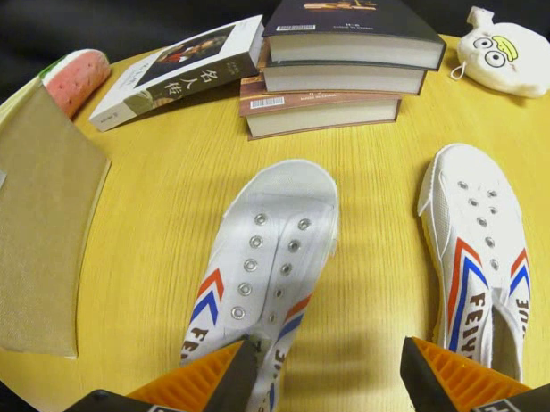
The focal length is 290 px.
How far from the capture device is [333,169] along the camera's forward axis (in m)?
0.282

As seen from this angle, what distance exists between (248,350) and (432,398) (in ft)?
0.316

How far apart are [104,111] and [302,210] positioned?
36.2 cm

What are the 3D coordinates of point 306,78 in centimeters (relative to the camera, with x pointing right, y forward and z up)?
(2.6, 27.2, 15.0)

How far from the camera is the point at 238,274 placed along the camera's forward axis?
7.57 inches

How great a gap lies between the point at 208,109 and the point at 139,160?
0.389ft

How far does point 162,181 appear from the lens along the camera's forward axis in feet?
1.051

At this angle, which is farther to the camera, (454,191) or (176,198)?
(176,198)

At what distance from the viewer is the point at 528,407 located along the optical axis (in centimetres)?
4.1

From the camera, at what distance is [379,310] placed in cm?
20.3

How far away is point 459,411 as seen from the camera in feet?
0.188

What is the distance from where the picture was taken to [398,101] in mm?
280

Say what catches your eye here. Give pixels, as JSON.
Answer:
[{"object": "pink watermelon-slice plush", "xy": [76, 78]}]

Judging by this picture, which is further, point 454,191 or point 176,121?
point 176,121

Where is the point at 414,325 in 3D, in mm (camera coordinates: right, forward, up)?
(105, 190, -106)

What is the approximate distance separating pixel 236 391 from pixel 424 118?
0.354 metres

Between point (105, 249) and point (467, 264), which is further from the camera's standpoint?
point (105, 249)

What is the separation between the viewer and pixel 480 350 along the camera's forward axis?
0.404 ft
